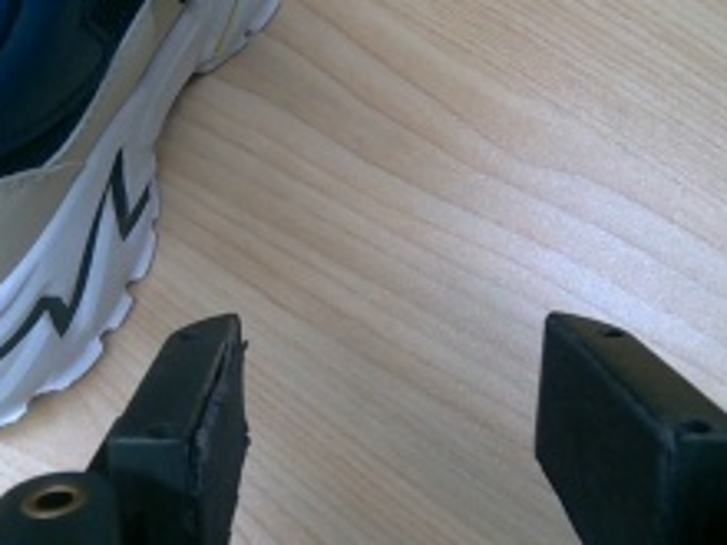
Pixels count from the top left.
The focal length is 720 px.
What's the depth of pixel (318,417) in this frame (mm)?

173 millimetres

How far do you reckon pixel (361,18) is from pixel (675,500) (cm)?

16.5 centimetres

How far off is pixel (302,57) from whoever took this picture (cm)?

20.0 centimetres

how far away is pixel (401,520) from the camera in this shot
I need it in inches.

6.6 inches

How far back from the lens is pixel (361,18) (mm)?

204 millimetres

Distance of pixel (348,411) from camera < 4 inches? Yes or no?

No

